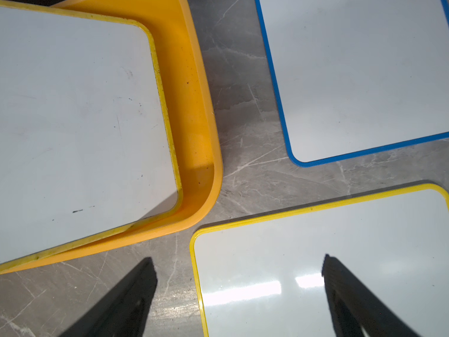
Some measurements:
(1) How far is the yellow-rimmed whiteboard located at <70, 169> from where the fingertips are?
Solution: 164 millimeters
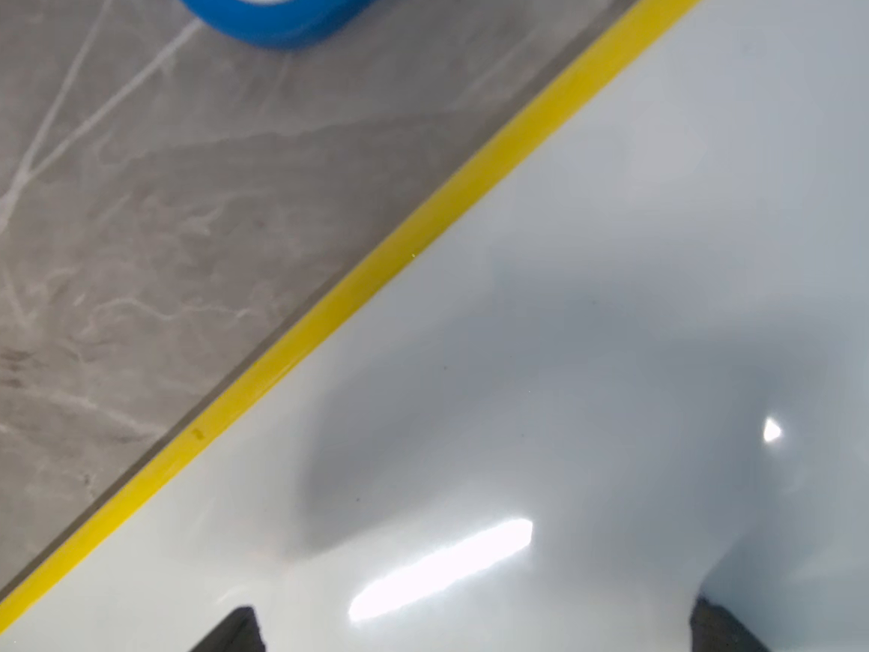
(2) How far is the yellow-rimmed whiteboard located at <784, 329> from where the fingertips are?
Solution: 75 millimeters
